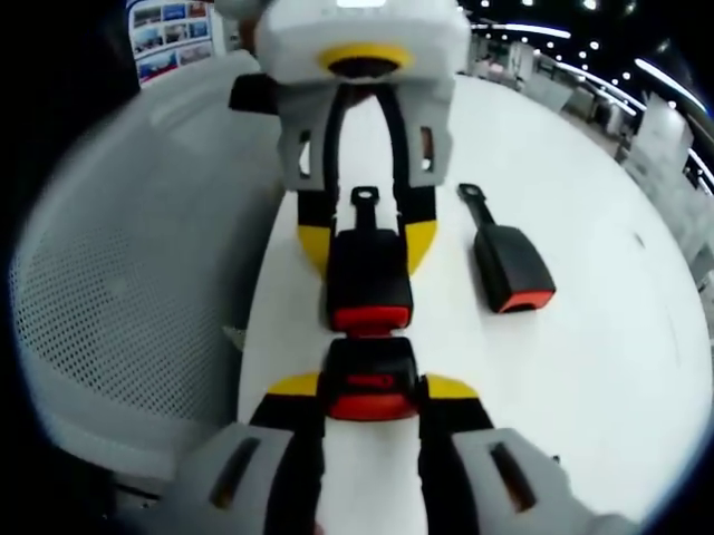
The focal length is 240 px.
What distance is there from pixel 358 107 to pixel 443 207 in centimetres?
36.6

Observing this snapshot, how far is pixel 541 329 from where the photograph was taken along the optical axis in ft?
0.468

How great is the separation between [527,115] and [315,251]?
922 millimetres

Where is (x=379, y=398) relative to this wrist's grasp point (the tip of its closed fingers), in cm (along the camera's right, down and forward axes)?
(0.4, 0.0, -2.1)

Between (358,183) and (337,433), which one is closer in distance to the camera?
(337,433)

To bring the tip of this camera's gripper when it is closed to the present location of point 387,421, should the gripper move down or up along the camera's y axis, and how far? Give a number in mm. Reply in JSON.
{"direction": "down", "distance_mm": 25}

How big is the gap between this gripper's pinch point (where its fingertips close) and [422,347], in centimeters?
4.1

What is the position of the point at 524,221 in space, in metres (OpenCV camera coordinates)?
(0.178, -0.057, 0.211)

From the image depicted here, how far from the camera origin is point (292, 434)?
5.8cm

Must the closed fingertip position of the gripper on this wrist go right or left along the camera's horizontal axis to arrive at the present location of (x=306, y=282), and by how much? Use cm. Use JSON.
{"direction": "left", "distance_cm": 4.6}

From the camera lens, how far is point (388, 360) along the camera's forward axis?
11.6 centimetres

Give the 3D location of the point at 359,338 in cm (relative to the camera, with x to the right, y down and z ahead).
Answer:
(-0.2, 3.7, 12.8)

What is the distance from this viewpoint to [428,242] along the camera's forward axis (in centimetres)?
15.0

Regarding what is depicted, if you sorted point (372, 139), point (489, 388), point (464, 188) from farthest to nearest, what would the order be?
1. point (372, 139)
2. point (464, 188)
3. point (489, 388)

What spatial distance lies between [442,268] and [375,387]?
108 mm

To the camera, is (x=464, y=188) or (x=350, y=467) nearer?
(x=350, y=467)

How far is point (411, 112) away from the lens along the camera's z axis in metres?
0.100

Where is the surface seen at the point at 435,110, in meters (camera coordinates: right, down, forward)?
(0.038, -0.085, 0.098)

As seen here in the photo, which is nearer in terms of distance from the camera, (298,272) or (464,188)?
(298,272)

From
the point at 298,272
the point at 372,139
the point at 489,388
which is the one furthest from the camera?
the point at 372,139

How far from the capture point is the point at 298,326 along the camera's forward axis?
15.3 centimetres

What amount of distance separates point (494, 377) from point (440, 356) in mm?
42

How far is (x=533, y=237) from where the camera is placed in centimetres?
19.8

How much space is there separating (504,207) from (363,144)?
208mm

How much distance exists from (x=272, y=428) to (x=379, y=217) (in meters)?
0.185

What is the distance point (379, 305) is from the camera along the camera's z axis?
13.3 centimetres

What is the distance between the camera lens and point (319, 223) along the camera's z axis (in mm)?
142
